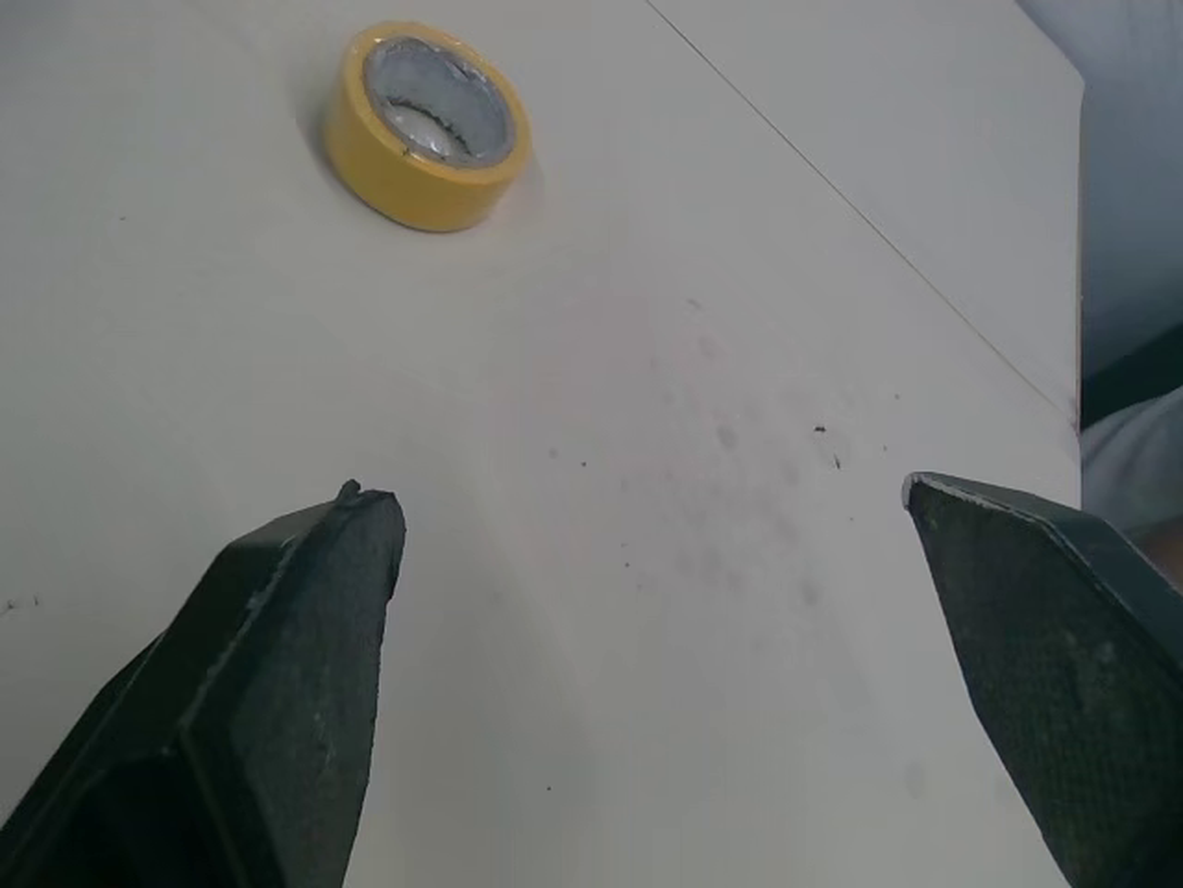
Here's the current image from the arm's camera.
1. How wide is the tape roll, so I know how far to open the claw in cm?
Somewhere near 4.1 centimeters.
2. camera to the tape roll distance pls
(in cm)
17.3 centimeters, roughly.
